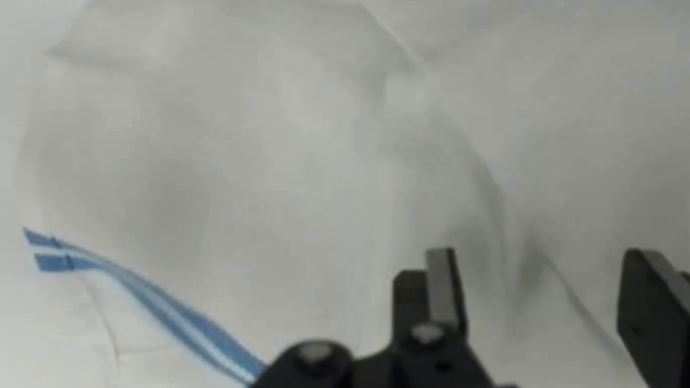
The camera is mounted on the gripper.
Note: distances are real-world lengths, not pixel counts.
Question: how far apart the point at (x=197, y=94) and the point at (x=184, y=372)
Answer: 11.5 cm

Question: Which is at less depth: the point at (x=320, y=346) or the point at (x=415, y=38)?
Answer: the point at (x=320, y=346)

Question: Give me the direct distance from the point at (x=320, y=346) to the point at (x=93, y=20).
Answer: 19.1 cm

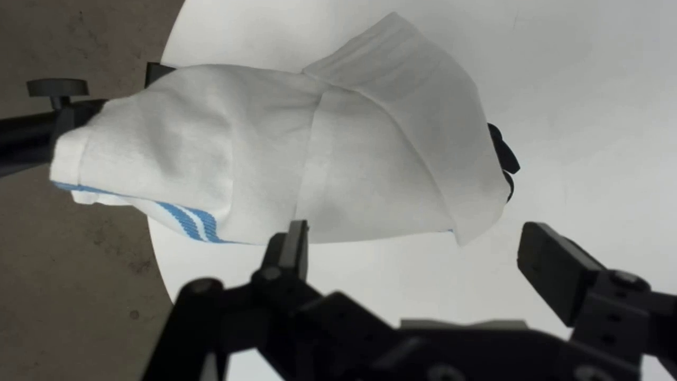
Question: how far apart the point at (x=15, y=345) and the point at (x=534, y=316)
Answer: 187.5 cm

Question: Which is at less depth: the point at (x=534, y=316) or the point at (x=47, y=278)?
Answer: the point at (x=534, y=316)

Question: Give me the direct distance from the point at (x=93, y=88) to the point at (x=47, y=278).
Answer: 73.6 cm

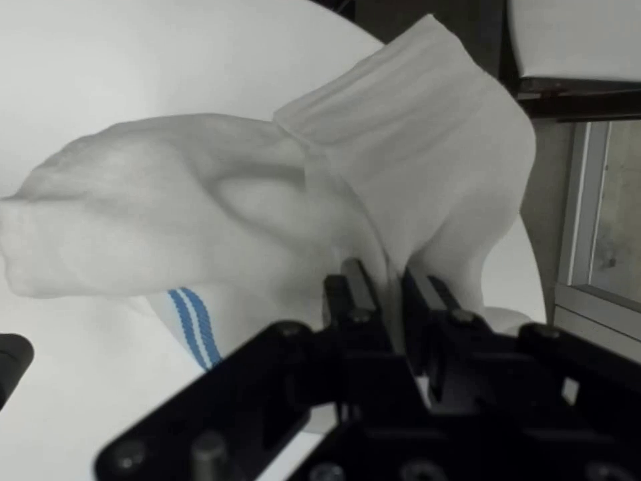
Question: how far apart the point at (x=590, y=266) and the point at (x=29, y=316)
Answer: 145.0 cm

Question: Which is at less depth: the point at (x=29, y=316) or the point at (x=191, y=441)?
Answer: the point at (x=191, y=441)

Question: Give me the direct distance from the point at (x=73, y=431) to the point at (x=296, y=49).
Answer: 41.2 cm

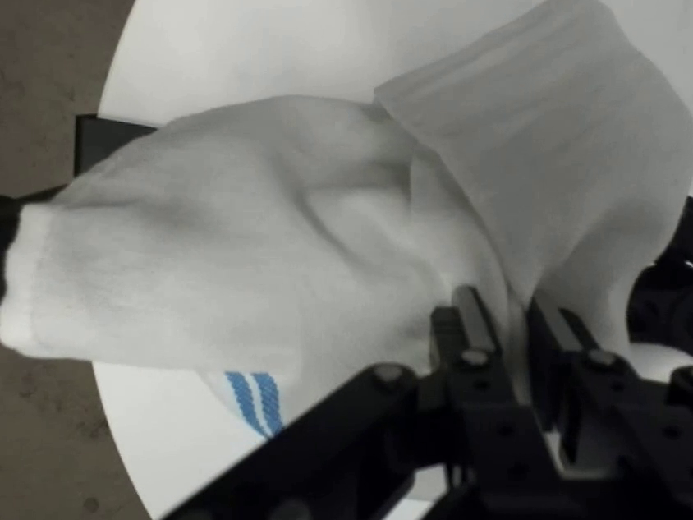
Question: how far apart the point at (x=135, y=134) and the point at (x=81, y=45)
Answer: 91.6 cm

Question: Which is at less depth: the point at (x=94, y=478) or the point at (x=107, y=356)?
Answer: the point at (x=107, y=356)

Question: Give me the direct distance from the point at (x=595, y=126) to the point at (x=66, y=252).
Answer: 16.4 cm

